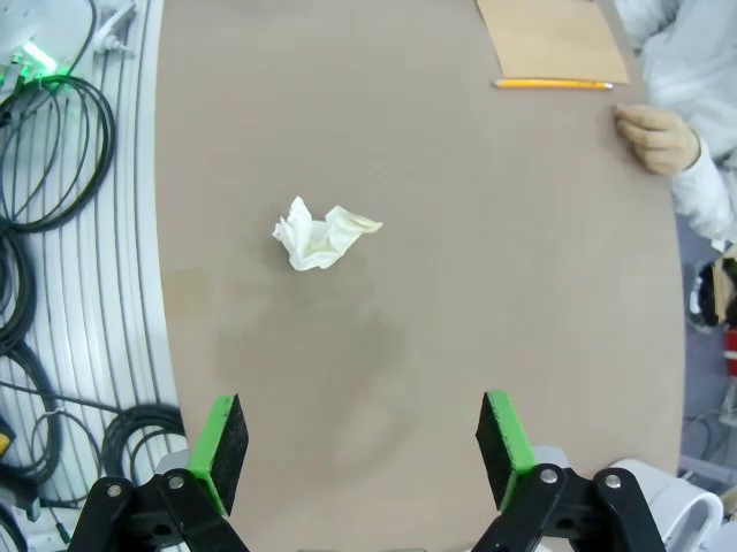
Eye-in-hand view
- Relative to the camera, is the spot at (660, 184) farther off than the spot at (682, 458)?
- no
- Measure the straight-line distance from the spot at (660, 184) to the spot at (296, 408).
- roughly 504 mm
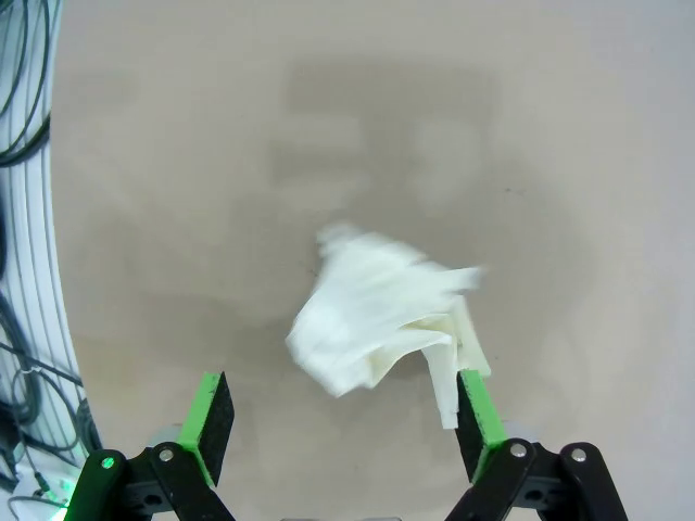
- Relative to the camera, is the spot at (51, 359) farther off than the spot at (222, 50)?
- yes
- Measure the straight-line distance from the spot at (629, 52) to the spot at (565, 474).
- roughly 162 mm
